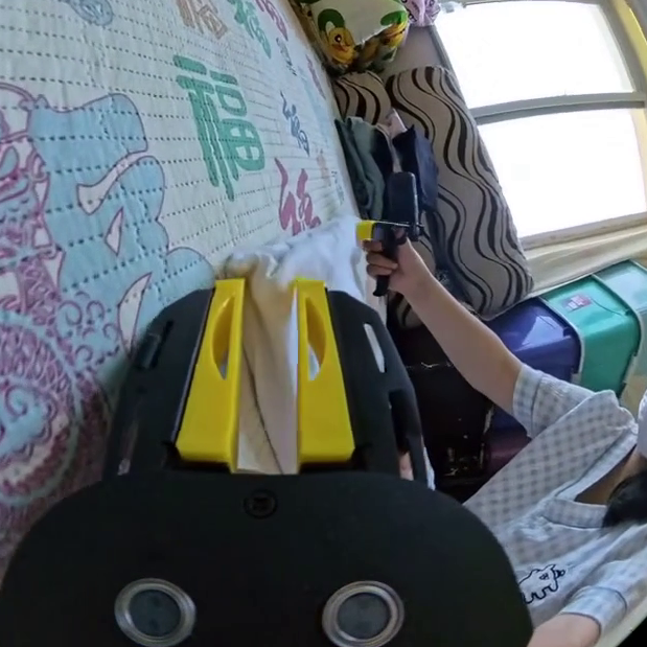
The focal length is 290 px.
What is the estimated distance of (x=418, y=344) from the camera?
4.767 feet

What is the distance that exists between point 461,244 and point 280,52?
1.270 m

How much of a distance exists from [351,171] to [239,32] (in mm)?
745

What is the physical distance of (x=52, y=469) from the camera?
0.078 meters

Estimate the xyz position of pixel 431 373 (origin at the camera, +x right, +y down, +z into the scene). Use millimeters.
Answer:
(461, 220, 1232)

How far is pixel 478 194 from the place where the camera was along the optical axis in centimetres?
129.4

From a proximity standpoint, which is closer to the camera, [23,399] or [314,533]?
[314,533]

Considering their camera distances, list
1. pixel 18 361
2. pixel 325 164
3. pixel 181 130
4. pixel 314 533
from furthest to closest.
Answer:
pixel 325 164
pixel 181 130
pixel 18 361
pixel 314 533

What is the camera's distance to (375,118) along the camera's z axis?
1153 millimetres

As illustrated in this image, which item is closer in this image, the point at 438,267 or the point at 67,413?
the point at 67,413

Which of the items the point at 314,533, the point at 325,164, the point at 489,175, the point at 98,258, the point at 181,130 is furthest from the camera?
the point at 489,175

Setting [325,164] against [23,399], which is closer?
[23,399]

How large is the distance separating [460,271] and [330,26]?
1300 mm

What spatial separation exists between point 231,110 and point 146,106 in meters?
0.122

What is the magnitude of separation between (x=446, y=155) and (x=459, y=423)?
1255mm

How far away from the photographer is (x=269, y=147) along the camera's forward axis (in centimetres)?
29.9

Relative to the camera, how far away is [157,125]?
141 millimetres

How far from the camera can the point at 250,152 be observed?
25.7 centimetres

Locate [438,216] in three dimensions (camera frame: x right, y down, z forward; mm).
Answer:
(594, -508, 1367)

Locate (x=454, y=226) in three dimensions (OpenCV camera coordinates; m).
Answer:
(0.674, -0.459, 1.367)

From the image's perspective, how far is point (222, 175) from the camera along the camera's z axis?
0.210 meters

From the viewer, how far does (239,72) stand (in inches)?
9.70

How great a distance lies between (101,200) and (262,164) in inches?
8.34
